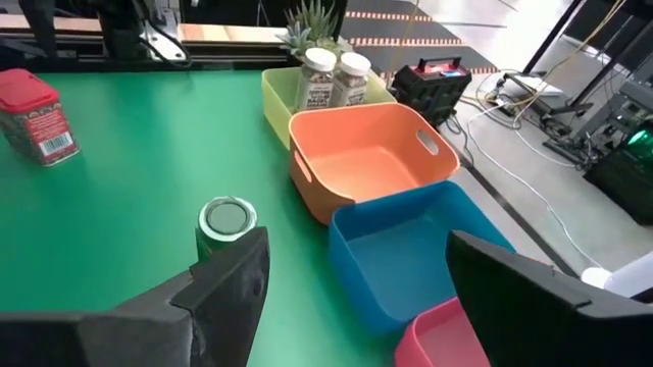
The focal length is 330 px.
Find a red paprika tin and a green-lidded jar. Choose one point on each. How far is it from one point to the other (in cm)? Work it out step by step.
Red paprika tin: at (35, 126), depth ≈ 33.8 cm
Green-lidded jar: at (228, 214), depth ≈ 25.9 cm
Difference in the image plane ≈ 24.0 cm
Depth difference = 33.8 − 25.9 = 7.9 cm
Total distance = √(difference in the image plane² + depth difference²) = √(24.0² + 7.9²) = 25.3 cm
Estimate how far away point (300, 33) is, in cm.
56.6
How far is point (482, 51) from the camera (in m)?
3.62
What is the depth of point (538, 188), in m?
2.01
